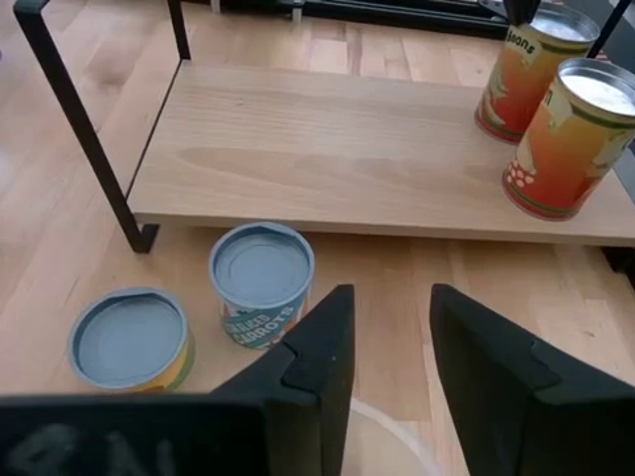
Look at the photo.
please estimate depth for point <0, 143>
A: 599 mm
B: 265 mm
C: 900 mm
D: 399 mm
D
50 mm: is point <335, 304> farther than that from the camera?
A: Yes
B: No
A
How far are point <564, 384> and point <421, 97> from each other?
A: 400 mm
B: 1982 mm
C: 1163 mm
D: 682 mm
A
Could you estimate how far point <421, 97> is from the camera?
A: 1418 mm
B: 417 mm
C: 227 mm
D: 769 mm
B
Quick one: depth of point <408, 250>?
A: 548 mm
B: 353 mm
B
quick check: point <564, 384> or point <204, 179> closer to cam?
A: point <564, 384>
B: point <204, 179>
A
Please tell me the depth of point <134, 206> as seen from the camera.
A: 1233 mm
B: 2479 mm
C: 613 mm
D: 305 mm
D
